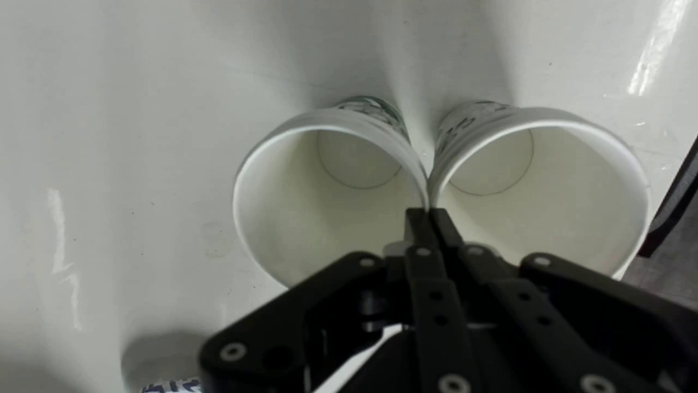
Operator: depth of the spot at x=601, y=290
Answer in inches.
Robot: 4.2 inches
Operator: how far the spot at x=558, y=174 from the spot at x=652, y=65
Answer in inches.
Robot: 4.3 inches
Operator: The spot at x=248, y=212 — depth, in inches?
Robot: 7.5 inches
